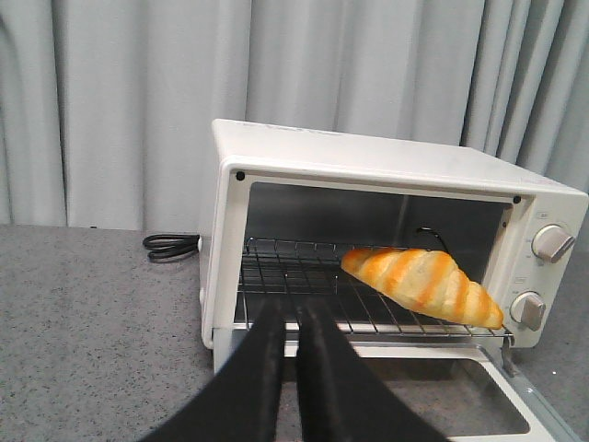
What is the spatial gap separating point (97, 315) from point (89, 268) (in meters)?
0.11

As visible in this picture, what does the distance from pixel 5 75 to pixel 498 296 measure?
659mm

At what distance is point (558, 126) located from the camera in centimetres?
83.9

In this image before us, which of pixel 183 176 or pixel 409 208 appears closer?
pixel 409 208

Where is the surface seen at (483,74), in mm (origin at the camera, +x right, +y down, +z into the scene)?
(320, -218, 775)

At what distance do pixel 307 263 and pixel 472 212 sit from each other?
217mm

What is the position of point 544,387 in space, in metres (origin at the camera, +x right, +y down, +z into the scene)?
(0.262, 0.194, 0.481)

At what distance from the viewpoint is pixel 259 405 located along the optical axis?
6.8cm

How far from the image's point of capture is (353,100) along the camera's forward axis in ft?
2.42

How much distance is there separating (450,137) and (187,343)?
22.83 inches

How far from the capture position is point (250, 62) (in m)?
0.67

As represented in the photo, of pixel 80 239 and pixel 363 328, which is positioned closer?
pixel 363 328

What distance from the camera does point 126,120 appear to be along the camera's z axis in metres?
0.65

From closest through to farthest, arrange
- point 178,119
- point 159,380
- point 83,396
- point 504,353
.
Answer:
point 83,396 → point 159,380 → point 504,353 → point 178,119

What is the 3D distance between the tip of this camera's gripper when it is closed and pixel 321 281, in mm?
453

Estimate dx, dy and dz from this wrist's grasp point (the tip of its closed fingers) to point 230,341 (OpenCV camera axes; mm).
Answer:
(-57, 91, 290)

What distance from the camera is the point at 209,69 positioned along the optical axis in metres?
0.66

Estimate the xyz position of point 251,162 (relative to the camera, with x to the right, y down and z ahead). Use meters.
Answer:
(-0.035, -0.032, 0.363)

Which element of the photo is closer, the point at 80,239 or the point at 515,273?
the point at 515,273

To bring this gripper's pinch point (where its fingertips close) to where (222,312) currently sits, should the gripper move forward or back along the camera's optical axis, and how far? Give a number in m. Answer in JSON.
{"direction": "forward", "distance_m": 0.293}

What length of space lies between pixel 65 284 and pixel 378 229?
1.319 feet

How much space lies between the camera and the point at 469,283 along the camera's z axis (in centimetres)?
42.6

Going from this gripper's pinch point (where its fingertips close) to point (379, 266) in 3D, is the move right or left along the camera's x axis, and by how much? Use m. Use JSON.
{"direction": "right", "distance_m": 0.083}

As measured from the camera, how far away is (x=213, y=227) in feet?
1.24

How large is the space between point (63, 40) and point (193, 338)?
1.395 ft

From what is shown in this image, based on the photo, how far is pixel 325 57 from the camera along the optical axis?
0.69 metres

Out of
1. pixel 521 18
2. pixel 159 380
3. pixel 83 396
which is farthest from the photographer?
pixel 521 18
